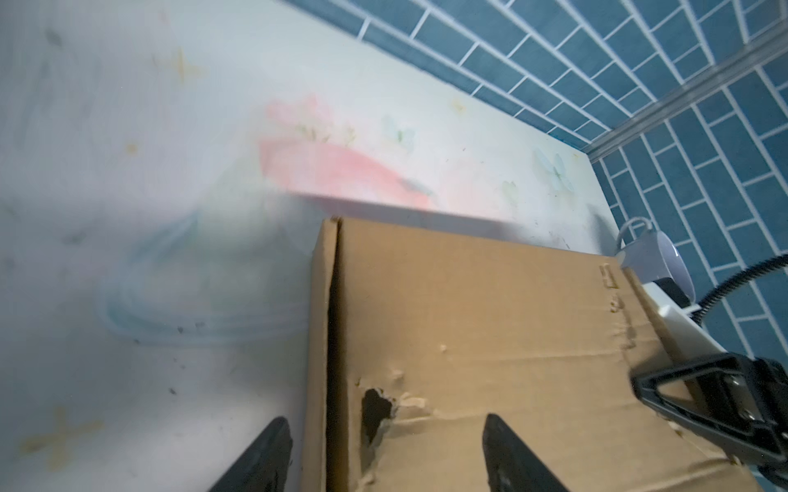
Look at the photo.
> The box near (458, 329) is on the left or the right of the end effector?
Right
> Distance from the jaw tips to the box near (458, 329) along the approach axis in centimeters?
7 cm
